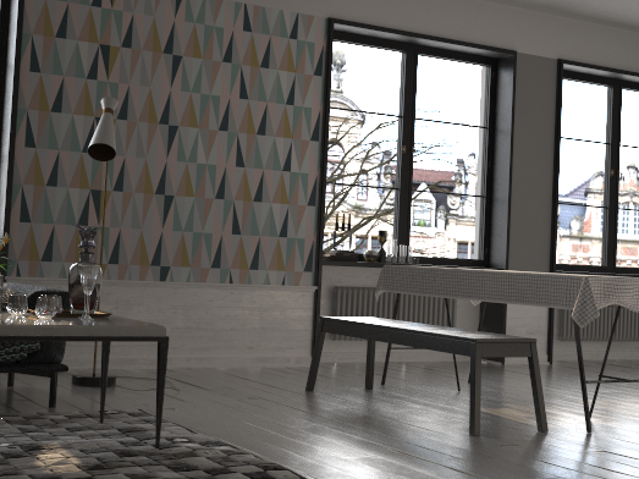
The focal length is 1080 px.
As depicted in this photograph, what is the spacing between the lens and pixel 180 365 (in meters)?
7.55

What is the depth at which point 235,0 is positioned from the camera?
25.4ft

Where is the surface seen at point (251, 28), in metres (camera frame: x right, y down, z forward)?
(-0.50, -1.53, 7.82)

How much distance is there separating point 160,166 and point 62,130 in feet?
2.36

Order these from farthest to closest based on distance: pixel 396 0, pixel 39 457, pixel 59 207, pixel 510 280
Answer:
1. pixel 396 0
2. pixel 59 207
3. pixel 510 280
4. pixel 39 457

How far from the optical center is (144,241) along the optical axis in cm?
744

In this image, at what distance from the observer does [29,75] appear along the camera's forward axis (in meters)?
7.04

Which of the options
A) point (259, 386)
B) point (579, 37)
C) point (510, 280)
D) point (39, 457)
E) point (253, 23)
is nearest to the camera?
point (39, 457)

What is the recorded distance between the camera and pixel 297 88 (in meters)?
8.01

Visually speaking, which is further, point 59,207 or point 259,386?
point 59,207

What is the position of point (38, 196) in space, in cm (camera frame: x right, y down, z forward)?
(-183, -28, 707)

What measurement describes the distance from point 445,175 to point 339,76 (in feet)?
21.8

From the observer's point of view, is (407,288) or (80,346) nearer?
(407,288)

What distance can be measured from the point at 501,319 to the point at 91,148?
4095 millimetres

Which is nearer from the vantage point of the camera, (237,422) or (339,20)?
(237,422)

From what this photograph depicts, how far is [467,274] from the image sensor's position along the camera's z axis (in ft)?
20.5

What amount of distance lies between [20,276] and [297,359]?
6.97 ft

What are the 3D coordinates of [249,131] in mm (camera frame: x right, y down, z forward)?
(-504, -785, 7820)

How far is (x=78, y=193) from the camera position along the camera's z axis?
721 cm

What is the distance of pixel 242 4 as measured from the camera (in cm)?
778

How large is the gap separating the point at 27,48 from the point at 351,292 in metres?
3.09

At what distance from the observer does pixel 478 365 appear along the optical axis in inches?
206

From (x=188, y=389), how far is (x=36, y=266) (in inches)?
56.1
